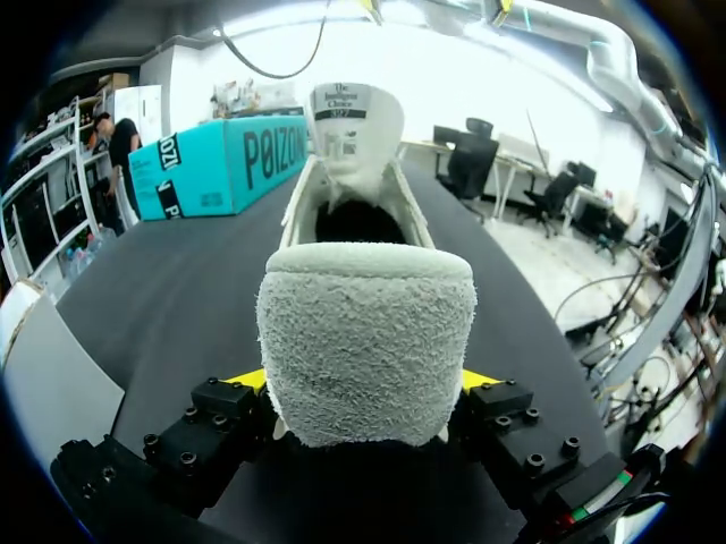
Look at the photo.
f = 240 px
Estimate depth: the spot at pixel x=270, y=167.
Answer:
about 41.9 centimeters
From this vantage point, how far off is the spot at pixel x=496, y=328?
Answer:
about 18.0 centimeters
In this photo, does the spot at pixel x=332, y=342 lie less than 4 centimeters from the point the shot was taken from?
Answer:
no
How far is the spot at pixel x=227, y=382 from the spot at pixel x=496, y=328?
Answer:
about 19.5 centimeters
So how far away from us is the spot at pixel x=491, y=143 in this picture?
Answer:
about 167.7 centimeters
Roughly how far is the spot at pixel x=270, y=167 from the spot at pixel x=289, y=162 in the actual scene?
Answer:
about 10.7 centimeters
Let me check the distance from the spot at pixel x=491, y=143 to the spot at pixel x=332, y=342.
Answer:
about 233.4 centimeters
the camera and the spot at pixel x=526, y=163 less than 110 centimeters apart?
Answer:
no
